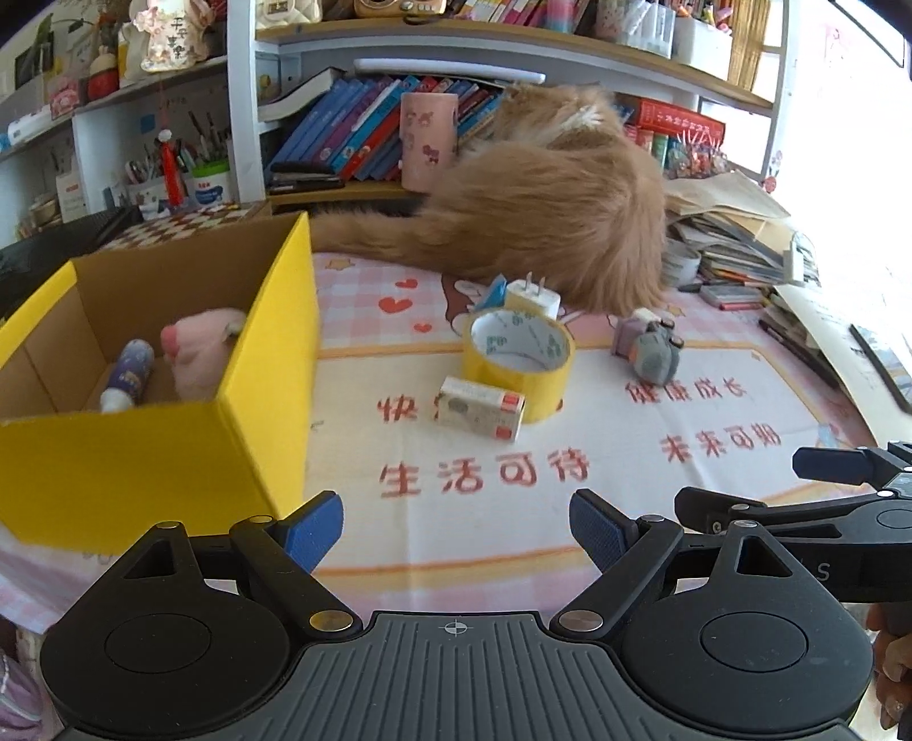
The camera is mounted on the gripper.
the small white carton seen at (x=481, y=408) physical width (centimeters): 3.3
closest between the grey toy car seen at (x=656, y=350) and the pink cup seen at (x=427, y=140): grey toy car
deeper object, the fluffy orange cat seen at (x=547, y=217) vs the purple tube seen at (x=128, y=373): fluffy orange cat
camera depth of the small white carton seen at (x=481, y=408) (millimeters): 270
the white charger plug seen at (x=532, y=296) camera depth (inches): 13.1
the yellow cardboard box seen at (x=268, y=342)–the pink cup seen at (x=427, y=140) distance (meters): 0.506
